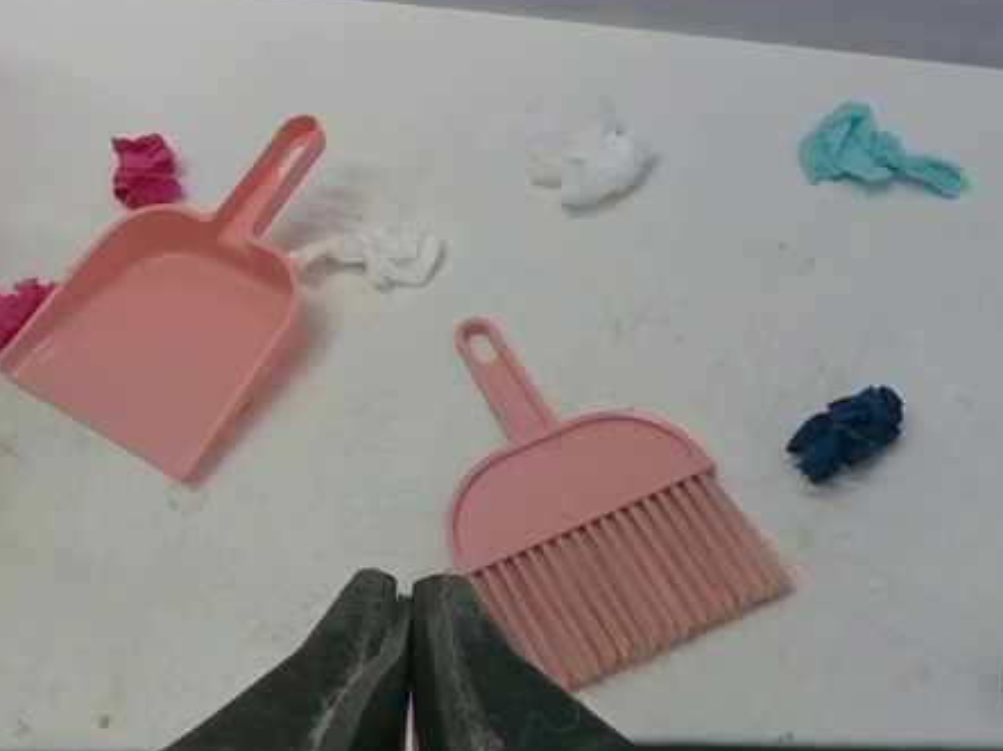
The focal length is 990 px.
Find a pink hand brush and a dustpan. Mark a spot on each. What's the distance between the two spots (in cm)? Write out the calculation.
Pink hand brush: at (605, 544), depth ~ 41.7 cm
Dustpan: at (164, 333), depth ~ 52.6 cm
Offset in the image plane ~ 24.0 cm
Depth offset = 52.6 - 41.7 = 10.9 cm
Total distance = sqrt(offset in the image plane**2 + depth offset**2) = sqrt(24.0**2 + 10.9**2) = 26.4 cm
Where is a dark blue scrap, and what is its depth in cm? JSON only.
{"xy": [852, 430], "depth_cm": 41.5}
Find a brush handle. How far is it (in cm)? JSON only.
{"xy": [524, 417], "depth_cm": 46.3}
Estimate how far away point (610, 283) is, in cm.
50.2
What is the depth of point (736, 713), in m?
0.37
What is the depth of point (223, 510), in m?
0.46
